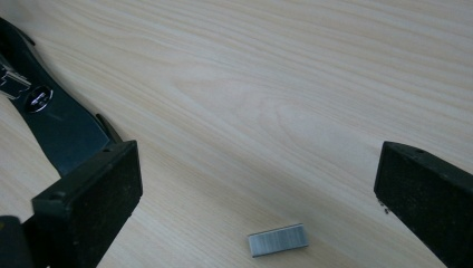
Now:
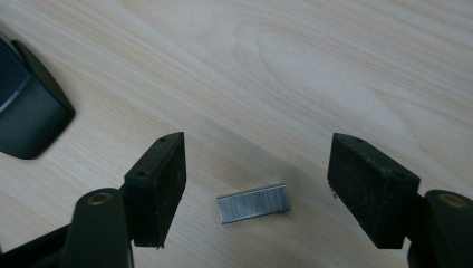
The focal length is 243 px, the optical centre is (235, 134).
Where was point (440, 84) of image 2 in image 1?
[423, 142]
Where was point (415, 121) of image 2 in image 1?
hidden
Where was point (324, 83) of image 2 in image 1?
[329, 142]
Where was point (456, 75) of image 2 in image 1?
[435, 135]
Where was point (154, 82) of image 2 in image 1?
[197, 143]
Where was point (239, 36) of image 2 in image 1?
[262, 108]
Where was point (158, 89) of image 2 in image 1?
[201, 148]
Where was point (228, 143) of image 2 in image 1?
[255, 190]
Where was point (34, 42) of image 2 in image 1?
[109, 115]
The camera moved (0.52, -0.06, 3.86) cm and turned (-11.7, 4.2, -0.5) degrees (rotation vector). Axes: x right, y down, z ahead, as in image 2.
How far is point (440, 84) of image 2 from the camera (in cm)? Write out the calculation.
Same point in image 1: (423, 142)
Lens distortion: small
Without the rotation = (423, 142) rotated by (11.7, -4.2, 0.5) degrees = (398, 94)
Parallax in x = 398 − 440 = -42 px
Pixels from centre = 398 − 235 = 163 px
Depth = (focal length × move right − pixels from centre × move ahead) / parallax = (243 × 0.52 − 163 × 3.86) / (-42) = (126.36 − 629.18) / (-42) = -502.82 / (-42) = 12.0 cm
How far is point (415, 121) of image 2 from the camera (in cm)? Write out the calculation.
Same point in image 1: hidden, so can't triangulate
Depth ≈ 12.2 cm
